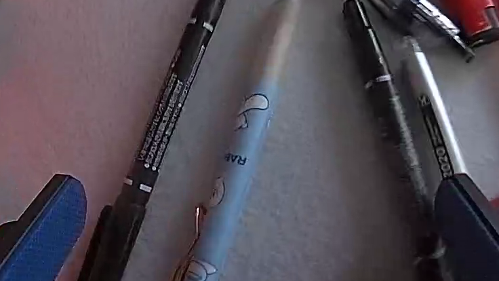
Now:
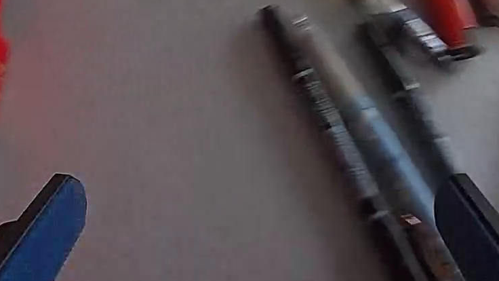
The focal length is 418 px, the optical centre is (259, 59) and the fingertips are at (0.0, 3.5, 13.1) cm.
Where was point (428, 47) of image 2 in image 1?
[443, 29]
